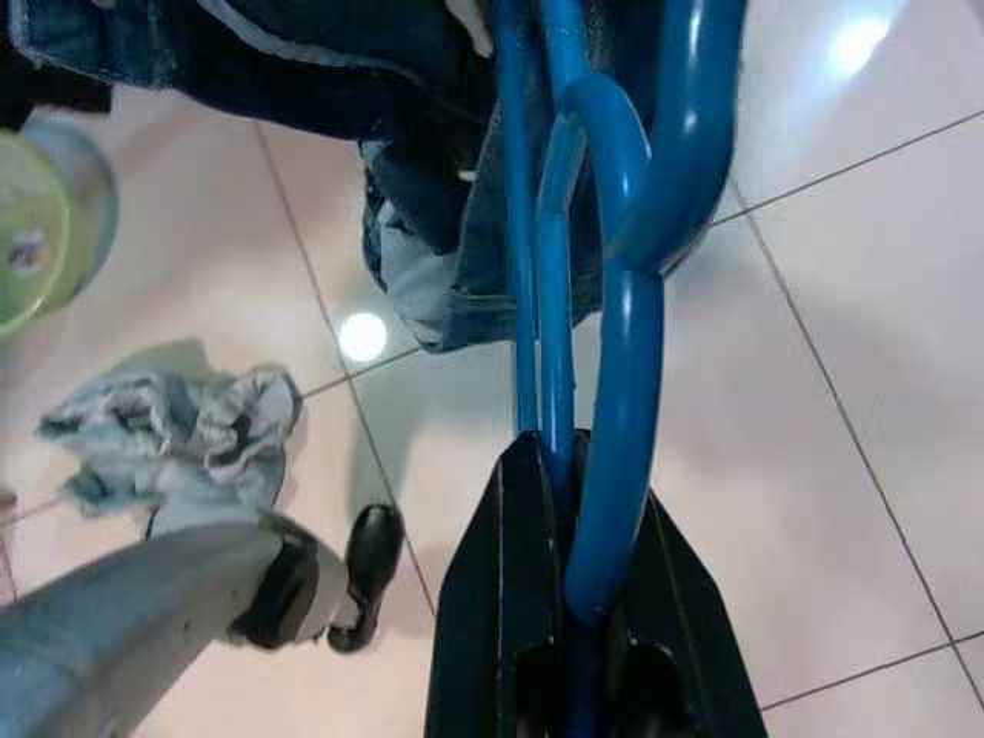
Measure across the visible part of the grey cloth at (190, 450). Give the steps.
True size ≈ 26.9 cm
Opposite edges: (74, 452), (283, 449)
Size in pixels = √((283 − 74)² + (452 − 449)²) = 209 px
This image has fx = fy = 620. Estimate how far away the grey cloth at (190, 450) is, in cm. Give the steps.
Distance from the camera = focal length × true size / size in pixels = 620 × 26.9 / 209 = 79.8 cm
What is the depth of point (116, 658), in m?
0.29
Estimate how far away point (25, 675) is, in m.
0.26
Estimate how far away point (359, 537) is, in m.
0.75
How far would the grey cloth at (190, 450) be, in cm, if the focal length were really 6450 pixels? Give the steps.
Distance from the camera = focal length × true size / size in pixels = 6450 × 26.9 / 209 = 830.2 cm
